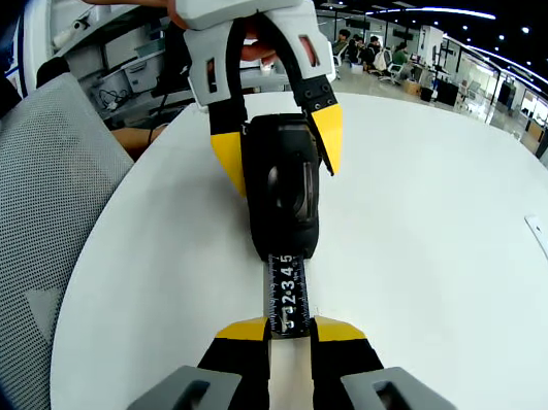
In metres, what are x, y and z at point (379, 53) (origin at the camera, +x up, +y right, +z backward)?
(3.448, 2.276, -3.609)

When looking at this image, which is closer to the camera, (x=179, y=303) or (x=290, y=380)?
(x=290, y=380)

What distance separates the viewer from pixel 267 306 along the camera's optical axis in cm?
13.0

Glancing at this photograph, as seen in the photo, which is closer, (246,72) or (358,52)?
(246,72)

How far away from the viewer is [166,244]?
17.1 cm

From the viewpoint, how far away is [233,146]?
14.3 cm

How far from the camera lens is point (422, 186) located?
0.683 ft

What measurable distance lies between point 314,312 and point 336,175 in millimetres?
148

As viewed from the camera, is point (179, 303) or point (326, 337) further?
point (179, 303)

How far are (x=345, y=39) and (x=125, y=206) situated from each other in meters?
5.24

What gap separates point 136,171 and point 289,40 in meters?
0.26

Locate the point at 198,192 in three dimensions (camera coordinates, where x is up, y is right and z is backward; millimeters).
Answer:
(14, -78, -219)

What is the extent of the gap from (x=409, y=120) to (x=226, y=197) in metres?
0.39

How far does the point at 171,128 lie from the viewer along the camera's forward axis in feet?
1.22

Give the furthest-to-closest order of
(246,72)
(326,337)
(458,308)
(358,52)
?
1. (358,52)
2. (246,72)
3. (458,308)
4. (326,337)

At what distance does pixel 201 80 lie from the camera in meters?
0.13

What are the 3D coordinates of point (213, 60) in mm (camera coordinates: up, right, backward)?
(100, -43, -123)

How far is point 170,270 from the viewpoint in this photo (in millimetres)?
152

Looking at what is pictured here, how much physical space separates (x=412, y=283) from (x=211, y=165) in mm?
241

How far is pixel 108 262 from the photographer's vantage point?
157 mm

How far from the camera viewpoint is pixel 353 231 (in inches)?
6.69

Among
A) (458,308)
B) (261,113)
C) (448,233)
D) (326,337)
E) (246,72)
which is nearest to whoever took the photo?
(326,337)

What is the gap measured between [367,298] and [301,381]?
0.07m
